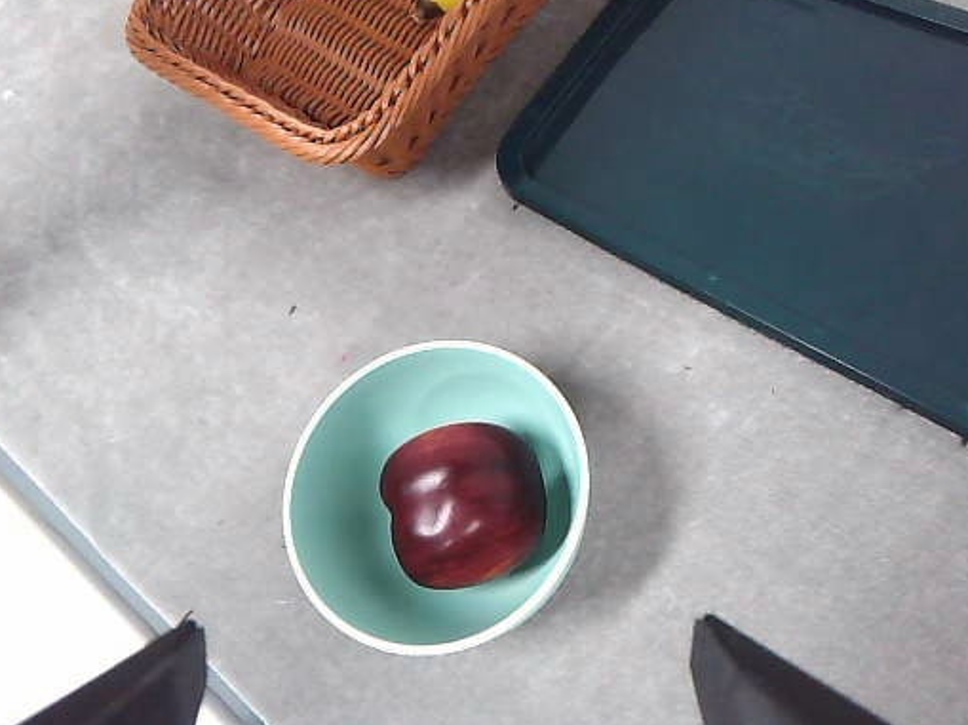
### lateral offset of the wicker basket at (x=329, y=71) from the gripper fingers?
6.5 cm to the left

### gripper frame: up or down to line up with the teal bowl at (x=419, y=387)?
down

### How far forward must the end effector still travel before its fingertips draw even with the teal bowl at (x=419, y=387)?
roughly 23.0 cm

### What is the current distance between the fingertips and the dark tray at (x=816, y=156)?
roughly 32.6 cm

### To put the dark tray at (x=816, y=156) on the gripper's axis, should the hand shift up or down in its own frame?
up

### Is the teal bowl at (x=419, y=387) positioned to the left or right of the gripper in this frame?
left

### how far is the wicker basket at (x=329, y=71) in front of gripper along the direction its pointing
roughly 40.9 cm

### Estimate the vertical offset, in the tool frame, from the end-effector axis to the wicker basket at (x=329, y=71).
9.0 cm up

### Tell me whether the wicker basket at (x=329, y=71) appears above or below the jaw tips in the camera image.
above

